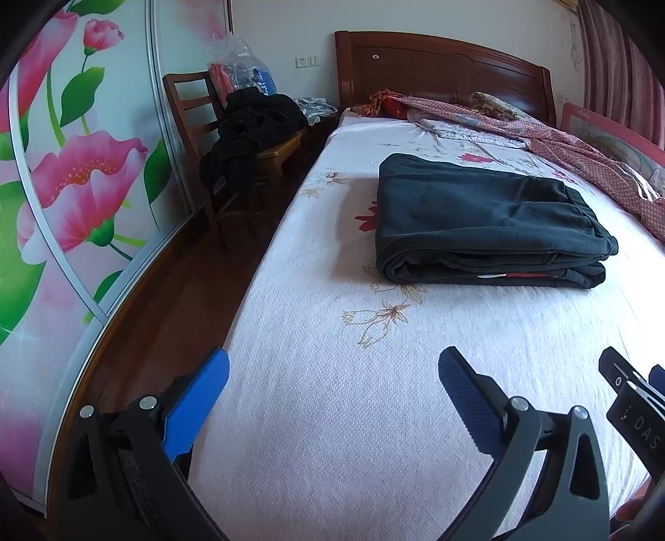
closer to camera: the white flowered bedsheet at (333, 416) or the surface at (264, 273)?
Closer: the white flowered bedsheet at (333, 416)
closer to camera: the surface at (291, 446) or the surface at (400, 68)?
Closer: the surface at (291, 446)
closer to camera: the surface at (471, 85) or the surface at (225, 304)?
Closer: the surface at (225, 304)
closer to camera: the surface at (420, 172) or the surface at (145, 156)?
Closer: the surface at (420, 172)
